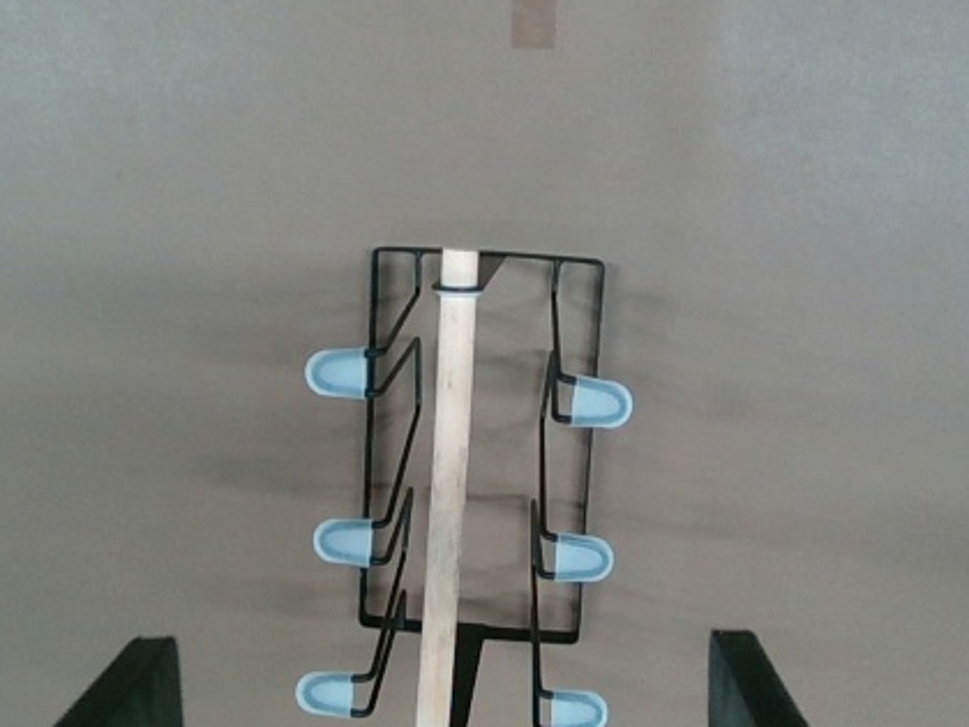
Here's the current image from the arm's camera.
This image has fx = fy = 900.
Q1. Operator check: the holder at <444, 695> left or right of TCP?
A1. Left, that's it.

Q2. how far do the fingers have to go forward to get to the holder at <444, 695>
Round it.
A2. Roughly 0.18 meters.

